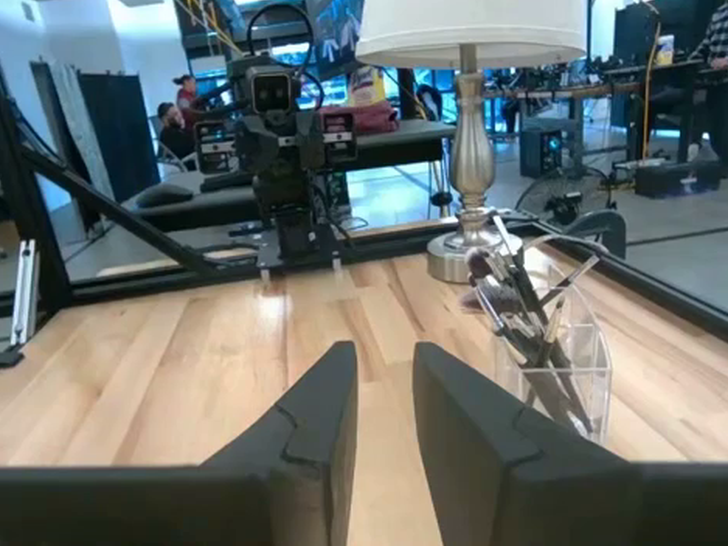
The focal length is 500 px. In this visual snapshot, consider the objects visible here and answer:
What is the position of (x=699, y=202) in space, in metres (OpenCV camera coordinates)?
(2.312, -0.488, 3.570)

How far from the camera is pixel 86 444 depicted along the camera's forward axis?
1.325ft

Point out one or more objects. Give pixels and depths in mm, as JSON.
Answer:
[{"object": "brushes", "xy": [519, 297], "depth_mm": 328}, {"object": "container", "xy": [570, 374], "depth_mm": 315}]

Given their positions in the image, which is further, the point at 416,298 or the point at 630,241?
the point at 630,241

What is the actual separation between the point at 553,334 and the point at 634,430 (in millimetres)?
114

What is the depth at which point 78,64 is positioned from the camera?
452.9 cm

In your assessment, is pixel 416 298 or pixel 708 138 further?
pixel 708 138

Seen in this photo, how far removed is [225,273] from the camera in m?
0.739

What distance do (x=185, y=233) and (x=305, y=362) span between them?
2.263 feet

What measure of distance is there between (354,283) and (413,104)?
36.46 inches

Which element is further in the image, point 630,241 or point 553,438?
point 630,241

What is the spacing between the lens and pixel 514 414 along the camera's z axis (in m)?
0.072

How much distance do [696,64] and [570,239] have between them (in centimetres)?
391.0

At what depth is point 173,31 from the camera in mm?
4603

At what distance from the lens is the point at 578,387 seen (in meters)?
0.320

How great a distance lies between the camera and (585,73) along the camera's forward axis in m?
4.043

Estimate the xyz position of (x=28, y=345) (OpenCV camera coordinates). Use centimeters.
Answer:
(-41.9, 9.0, 60.5)

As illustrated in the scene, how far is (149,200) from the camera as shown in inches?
41.55
